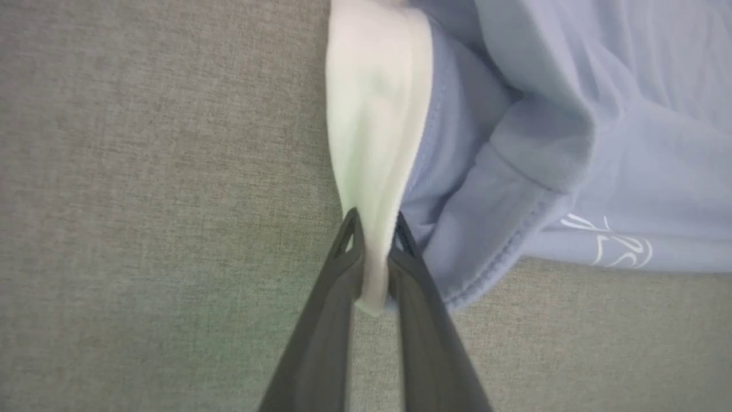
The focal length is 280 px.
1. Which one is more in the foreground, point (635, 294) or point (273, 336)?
Point (273, 336) is closest.
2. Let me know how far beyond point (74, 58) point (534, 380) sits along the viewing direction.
That's about 0.046 m.
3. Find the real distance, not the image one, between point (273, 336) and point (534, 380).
Estimated: 0.140 m.
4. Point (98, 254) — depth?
0.099 m.
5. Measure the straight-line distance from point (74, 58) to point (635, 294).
Somewhere around 0.306 m.
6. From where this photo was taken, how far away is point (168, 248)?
0.105 m from the camera.
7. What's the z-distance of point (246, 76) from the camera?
About 0.113 m.
